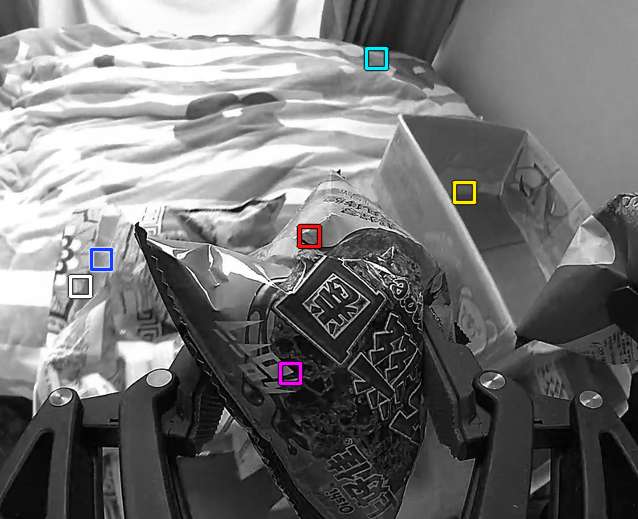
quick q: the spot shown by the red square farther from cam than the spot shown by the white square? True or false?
false

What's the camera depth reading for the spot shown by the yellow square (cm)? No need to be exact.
54 centimeters

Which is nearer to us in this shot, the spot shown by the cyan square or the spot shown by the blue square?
the spot shown by the blue square

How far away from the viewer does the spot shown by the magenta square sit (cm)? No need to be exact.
8 centimeters

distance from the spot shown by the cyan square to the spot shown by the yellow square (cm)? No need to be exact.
96 centimeters

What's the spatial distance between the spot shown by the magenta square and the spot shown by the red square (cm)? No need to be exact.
4 centimeters

